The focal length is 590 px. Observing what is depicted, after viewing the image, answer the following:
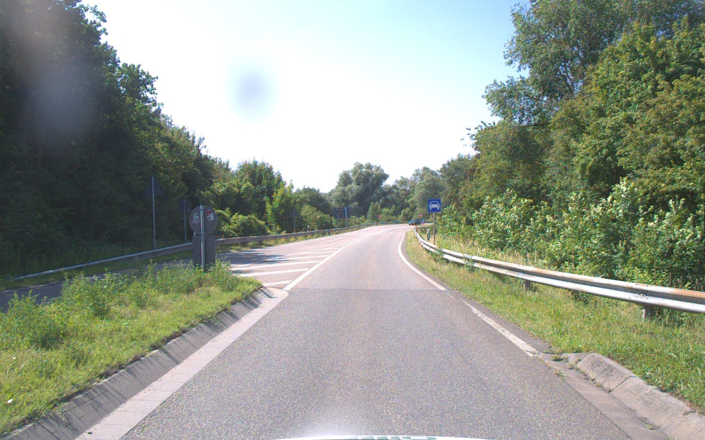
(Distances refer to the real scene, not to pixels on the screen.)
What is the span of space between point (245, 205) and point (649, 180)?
49.0 meters

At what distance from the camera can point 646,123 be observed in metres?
17.3

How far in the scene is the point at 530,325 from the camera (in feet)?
27.8

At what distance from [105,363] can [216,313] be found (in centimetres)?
328

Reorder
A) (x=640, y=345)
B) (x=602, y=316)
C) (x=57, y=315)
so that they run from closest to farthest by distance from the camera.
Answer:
(x=640, y=345) < (x=57, y=315) < (x=602, y=316)

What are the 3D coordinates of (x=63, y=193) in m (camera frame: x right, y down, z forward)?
(-12.30, -0.92, 24.72)

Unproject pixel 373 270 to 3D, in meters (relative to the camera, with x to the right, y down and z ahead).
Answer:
(0.49, 1.64, 18.81)

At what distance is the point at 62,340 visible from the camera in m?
6.35

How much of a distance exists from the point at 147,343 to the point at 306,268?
1290 cm

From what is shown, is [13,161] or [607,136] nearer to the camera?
[607,136]

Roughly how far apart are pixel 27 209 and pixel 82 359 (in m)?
20.0

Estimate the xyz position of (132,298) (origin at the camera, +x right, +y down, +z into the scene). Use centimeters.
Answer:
(-332, 115, 871)

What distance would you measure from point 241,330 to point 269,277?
7.61 m

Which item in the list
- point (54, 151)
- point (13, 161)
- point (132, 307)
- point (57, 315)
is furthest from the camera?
point (54, 151)

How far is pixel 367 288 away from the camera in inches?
536

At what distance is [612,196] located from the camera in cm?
1628

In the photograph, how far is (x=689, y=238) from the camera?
46.4 ft

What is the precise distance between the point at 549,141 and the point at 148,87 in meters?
21.4

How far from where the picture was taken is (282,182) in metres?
74.6

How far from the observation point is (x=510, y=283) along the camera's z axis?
48.9 feet

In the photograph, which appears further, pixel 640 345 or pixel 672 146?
pixel 672 146

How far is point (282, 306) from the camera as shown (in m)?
10.6
